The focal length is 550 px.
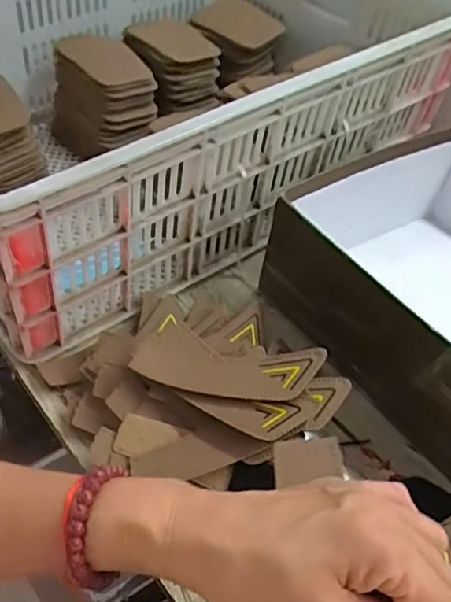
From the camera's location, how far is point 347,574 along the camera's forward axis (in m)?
0.202

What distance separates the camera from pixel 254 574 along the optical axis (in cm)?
19.9

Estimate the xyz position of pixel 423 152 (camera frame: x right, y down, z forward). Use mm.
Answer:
(205, -151, 687)

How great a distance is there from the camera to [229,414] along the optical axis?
42.5 cm

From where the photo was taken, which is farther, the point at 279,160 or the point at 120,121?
the point at 120,121

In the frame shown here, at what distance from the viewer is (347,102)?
65.0 cm

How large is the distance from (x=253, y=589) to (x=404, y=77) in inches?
24.85

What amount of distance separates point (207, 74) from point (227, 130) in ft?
1.074

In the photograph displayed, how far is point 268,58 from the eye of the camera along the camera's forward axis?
91.2 cm

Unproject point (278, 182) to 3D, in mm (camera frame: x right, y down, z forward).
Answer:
(49, -119, 646)

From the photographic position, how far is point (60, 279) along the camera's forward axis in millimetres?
488

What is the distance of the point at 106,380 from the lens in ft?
1.571

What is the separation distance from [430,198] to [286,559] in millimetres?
631

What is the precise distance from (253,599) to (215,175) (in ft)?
1.404

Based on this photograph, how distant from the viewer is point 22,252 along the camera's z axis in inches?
17.16

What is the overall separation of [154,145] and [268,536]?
34.6 cm

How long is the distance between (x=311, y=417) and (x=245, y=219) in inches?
11.59

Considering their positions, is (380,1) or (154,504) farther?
(380,1)

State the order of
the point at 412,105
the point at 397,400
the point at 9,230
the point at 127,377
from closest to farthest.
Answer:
the point at 9,230 → the point at 127,377 → the point at 397,400 → the point at 412,105

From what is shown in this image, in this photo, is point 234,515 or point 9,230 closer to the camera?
point 234,515

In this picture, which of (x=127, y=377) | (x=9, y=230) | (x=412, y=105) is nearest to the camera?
(x=9, y=230)

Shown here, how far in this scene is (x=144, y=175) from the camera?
48.4cm

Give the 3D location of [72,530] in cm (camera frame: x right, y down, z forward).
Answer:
(-6.6, 9.9, 21.9)
